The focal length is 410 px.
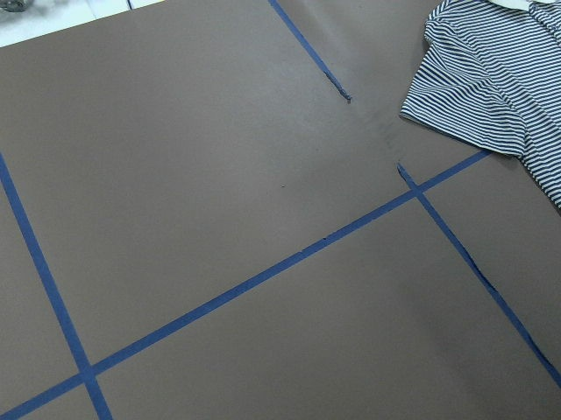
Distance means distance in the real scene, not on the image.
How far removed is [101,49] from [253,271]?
34.3cm

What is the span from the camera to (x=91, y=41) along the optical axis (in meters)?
0.514

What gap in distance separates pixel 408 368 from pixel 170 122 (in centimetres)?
37.9

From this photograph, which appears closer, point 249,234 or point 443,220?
point 249,234

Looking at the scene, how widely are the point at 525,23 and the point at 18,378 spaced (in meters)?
0.822

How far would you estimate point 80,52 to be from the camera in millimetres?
506

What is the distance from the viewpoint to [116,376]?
14.60 inches

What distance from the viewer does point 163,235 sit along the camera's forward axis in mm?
429

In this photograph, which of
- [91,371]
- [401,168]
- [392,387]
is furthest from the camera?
[401,168]

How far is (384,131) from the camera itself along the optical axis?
0.525m

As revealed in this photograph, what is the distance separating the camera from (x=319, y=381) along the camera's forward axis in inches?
15.52

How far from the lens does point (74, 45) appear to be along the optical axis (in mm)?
509

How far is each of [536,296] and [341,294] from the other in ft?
0.751

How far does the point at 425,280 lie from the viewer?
0.451 metres

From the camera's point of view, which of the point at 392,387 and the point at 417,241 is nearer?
the point at 392,387

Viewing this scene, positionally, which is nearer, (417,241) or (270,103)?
(417,241)

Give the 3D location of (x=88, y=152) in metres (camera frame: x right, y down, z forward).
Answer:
(-0.214, -0.067, 0.454)

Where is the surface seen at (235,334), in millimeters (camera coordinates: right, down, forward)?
(-45, 120, 400)

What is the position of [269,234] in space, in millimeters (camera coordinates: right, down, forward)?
(-12, 24, 447)

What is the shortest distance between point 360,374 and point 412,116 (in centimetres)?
33.2

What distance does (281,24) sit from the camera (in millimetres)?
573

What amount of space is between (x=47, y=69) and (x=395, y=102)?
439 mm

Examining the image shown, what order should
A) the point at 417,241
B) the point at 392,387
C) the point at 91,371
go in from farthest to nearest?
the point at 417,241 → the point at 392,387 → the point at 91,371
